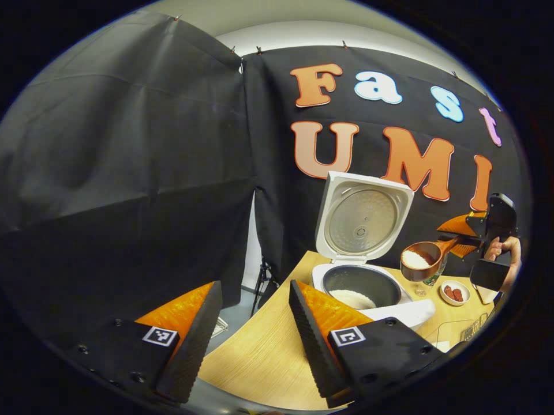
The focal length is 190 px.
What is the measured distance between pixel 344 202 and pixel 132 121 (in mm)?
610

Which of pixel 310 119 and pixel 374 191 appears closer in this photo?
pixel 374 191

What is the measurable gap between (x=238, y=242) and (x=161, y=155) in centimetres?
70.6

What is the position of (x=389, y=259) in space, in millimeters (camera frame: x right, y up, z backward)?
(552, -273, -746)

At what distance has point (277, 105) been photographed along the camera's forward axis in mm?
911

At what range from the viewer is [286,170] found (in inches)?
39.26

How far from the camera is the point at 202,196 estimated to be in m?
0.655

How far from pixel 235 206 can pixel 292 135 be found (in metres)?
0.517

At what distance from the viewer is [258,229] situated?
1096 millimetres

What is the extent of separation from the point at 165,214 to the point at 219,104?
1.973 feet

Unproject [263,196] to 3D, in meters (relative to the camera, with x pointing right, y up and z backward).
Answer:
(-0.077, 0.073, -1.055)

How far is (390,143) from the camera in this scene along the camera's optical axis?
0.651 meters

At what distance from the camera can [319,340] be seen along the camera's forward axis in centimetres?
6.5

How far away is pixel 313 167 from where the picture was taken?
88.7 cm

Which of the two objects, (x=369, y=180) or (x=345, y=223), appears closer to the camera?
(x=369, y=180)

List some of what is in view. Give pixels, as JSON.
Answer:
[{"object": "wooden spoon", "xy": [423, 259]}, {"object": "white rice cooker", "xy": [391, 305]}]

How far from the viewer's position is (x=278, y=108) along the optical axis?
3.005 ft

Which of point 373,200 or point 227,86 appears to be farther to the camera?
point 227,86
